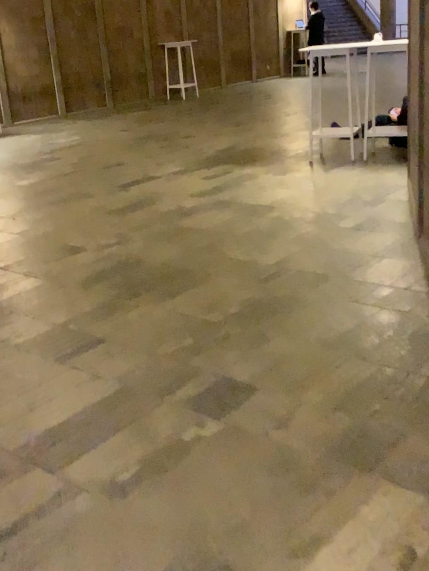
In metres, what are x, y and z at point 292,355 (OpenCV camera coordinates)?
(0.36, 0.32, 3.48)

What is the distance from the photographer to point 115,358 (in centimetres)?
359

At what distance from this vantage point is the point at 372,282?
4.26m

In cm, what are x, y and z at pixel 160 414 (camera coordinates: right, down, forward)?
(-22, 52, 306)

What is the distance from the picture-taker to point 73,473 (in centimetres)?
271

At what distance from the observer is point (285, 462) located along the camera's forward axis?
2.67m

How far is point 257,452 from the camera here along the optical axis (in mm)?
2751

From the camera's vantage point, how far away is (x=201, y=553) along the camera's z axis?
7.48ft

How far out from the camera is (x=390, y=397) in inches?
120

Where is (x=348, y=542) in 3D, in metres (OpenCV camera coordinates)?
(0.40, 0.77, 2.26)

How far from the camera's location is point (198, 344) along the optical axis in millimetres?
3673

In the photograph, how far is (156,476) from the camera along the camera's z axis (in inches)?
104
